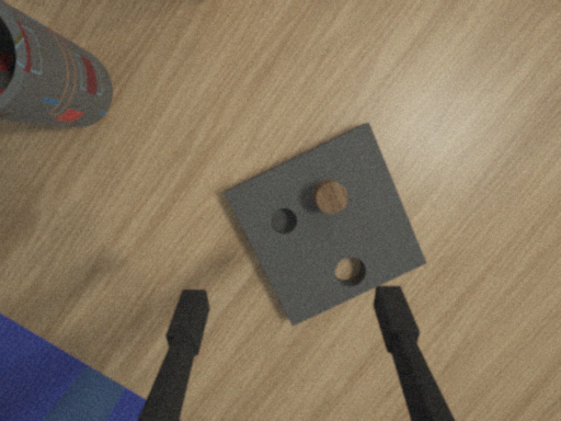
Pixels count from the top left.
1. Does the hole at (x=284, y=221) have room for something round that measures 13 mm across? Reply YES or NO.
YES.
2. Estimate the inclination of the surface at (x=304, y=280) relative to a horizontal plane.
Roughly 0°.
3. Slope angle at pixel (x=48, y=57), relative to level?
Roughly 90°.
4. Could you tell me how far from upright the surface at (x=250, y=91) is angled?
Roughly 90°.
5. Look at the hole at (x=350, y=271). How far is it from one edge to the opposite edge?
Roughly 22 mm.
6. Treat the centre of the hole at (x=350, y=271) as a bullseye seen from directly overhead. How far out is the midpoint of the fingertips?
Roughly 56 mm.
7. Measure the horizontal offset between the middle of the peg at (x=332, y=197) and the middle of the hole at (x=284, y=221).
Roughly 34 mm.
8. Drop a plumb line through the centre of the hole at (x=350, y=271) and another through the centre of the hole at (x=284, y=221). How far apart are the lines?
Roughly 60 mm.
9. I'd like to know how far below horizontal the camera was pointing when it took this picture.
Roughly 80°.
